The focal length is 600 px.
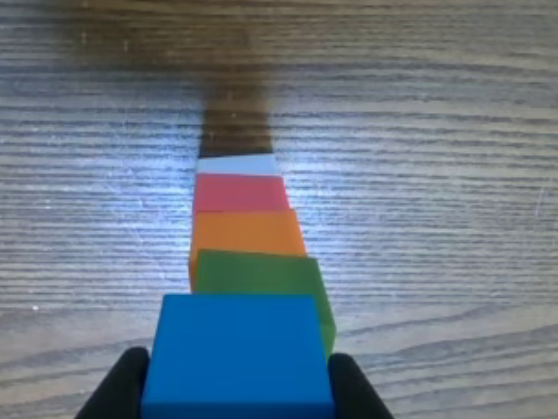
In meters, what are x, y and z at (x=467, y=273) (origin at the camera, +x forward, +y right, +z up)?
(0.228, 0.069, -0.024)

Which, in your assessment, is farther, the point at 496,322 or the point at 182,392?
the point at 496,322

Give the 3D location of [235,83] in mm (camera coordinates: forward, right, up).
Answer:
(192, -14, 41)

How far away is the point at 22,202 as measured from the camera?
0.660 ft

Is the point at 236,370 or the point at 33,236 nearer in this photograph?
the point at 236,370

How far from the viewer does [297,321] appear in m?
0.10

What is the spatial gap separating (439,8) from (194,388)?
15.2 centimetres

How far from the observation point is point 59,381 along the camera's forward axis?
0.759 feet

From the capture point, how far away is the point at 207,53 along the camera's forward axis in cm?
18.8

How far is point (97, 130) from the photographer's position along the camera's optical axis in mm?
194

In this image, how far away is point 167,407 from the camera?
78mm

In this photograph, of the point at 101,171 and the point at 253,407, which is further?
the point at 101,171

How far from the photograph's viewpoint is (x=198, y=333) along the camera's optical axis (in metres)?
0.09

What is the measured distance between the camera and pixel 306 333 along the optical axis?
0.09m

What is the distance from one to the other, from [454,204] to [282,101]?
0.07 metres

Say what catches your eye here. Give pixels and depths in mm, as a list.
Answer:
- blue cube (238,414): 79 mm
- green cube (266,279): 121 mm
- orange cube (247,233): 142 mm
- pale cube (238,165): 192 mm

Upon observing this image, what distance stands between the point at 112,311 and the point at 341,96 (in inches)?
4.51

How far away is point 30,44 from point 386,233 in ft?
0.45
